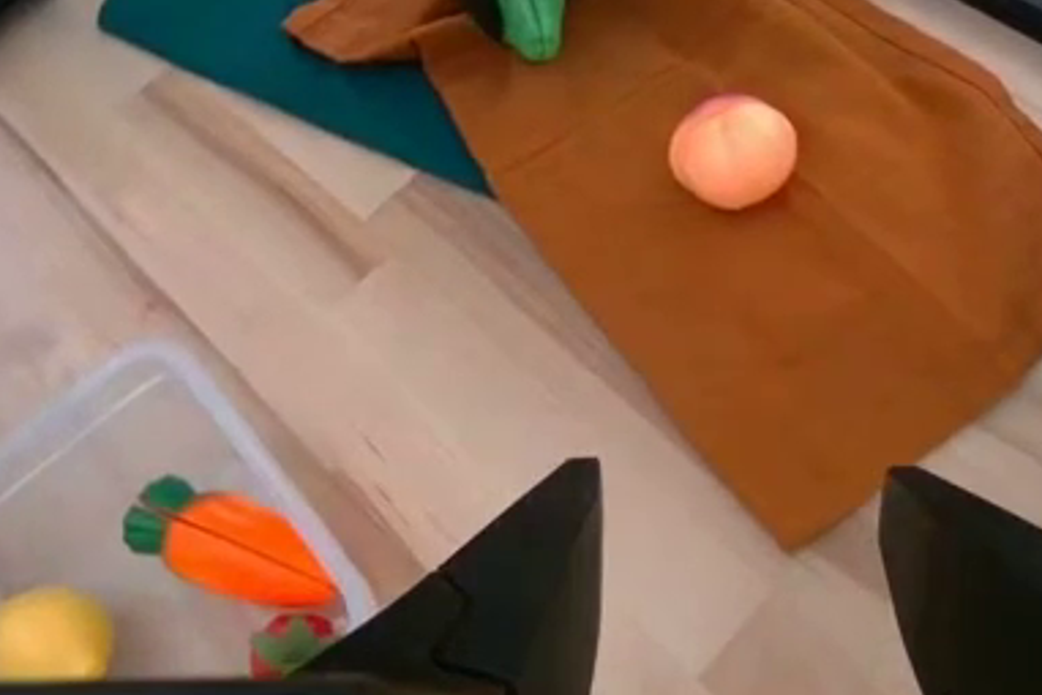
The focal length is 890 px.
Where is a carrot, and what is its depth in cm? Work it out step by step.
Location: (225, 543)
Edge pixels: (213, 589), (254, 506)
Span in the image = sqrt((254 - 213)^2 + (589 - 506)^2) = 93 px
Real span: about 3.5 cm
Distance = focal length * real span / span in the image = 890 * 3.5 / 93 = 33.5 cm
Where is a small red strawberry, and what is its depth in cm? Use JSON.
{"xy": [298, 633], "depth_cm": 33.6}
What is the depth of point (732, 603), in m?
0.35
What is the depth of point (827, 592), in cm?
35.1
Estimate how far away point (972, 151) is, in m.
0.41
